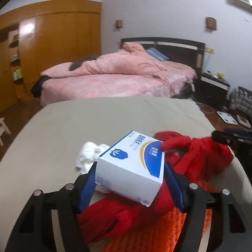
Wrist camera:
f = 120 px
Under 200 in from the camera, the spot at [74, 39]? yes
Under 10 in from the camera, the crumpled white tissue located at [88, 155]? yes
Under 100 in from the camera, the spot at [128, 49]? yes
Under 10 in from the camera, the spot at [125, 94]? no
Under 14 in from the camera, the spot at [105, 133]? yes
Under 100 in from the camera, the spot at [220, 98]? yes
